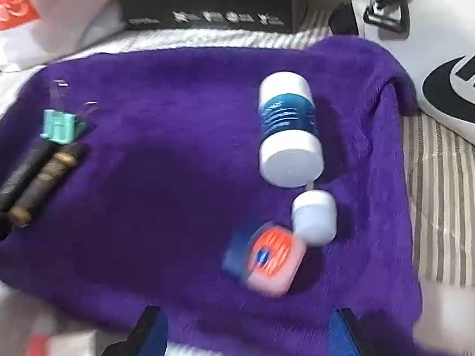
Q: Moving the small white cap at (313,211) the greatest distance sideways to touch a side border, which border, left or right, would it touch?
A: Left
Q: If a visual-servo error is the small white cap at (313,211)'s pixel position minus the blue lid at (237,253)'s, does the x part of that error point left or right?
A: Right
